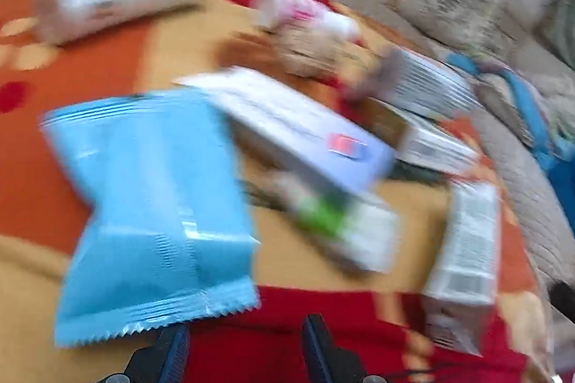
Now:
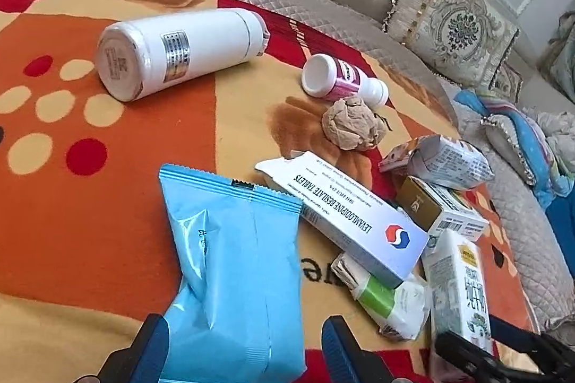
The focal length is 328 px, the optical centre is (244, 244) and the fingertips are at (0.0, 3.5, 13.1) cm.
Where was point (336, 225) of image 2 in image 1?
[275, 138]
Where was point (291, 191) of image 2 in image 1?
[216, 103]
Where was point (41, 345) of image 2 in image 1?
out of view
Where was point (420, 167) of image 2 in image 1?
[388, 92]
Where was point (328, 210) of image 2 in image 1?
[265, 121]
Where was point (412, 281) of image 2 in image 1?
[378, 206]
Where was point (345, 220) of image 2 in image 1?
[287, 131]
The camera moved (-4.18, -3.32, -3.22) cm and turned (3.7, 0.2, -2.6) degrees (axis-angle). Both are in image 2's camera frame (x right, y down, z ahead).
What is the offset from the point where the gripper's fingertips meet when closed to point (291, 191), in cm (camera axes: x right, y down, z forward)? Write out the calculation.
Same point in image 1: (216, 103)
Lens distortion: small
With the camera's turn undone = (216, 103) rotated by (-3.7, -0.2, 2.6) degrees = (221, 126)
Parallax in x = 221 - 291 = -70 px
Pixels from centre = 221 - 244 = -23 px
Depth = (focal length × move right - pixels from centre × move ahead) / parallax = (328 × (-4.18) - (-23) × (-3.22)) / (-70) = (-1371.04 - 74.06) / (-70) = -1445.1 / (-70) = 20.6 cm
Right of the camera = (x - centre x) × depth / focal length = (291 - 244) × 20.6 / 328 = 3.0 cm
Down from the camera = (y - centre y) × depth / focal length = (191 - 244) × 20.6 / 328 = -3.3 cm
From the fingertips = (right, down, depth) - fingertips = (3.0, -3.3, 20.6) - (0.0, 3.5, 13.1) = (3.0, -6.8, 7.5) cm
Between the fingers? no
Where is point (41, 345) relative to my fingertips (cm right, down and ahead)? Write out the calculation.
Same point in image 1: out of view, so can't triangulate
Depth by eye ≈ 12.7 cm
Right of the camera ≈ -9.5 cm
Down from the camera ≈ 4.8 cm
From the fingertips = (right, down, depth) - fingertips = (-9.5, 4.8, 12.7) - (0.0, 3.5, 13.1) = (-9.5, 1.3, -0.4) cm
Between the fingers? no
